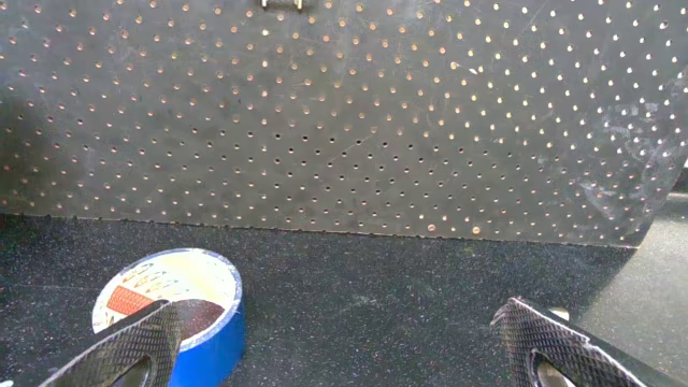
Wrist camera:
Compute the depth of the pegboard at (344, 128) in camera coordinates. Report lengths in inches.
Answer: 12.7 inches
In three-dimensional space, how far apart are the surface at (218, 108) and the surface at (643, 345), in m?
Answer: 0.412 metres
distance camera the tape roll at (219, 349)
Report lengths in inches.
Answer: 8.5 inches
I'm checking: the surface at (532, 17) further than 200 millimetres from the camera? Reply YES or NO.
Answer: YES
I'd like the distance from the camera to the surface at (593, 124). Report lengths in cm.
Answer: 32.0 centimetres
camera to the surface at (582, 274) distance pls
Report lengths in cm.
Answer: 35.3 centimetres
